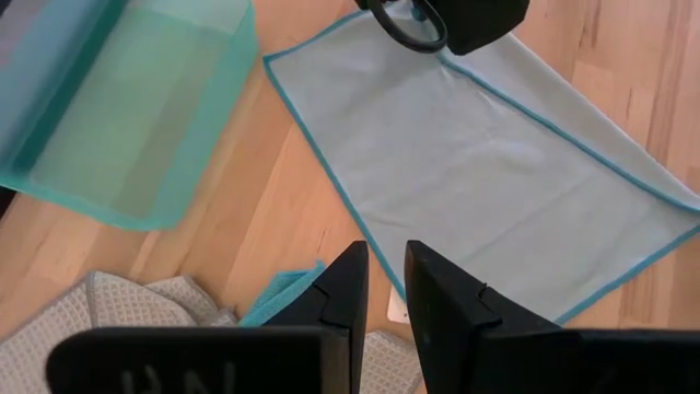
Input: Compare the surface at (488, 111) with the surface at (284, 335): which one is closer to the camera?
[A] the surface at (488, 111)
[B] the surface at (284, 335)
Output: B
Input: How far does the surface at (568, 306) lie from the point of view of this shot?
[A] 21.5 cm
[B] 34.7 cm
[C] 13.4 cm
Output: B
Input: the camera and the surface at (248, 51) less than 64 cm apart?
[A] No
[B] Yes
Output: B
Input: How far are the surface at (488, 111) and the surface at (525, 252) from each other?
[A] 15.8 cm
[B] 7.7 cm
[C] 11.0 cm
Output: A
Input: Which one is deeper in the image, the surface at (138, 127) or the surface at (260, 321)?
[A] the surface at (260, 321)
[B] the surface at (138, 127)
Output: B
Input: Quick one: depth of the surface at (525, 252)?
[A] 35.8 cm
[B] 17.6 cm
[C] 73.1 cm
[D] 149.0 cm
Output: A
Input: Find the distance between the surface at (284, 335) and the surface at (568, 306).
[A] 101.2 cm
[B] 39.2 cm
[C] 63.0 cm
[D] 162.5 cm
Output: B
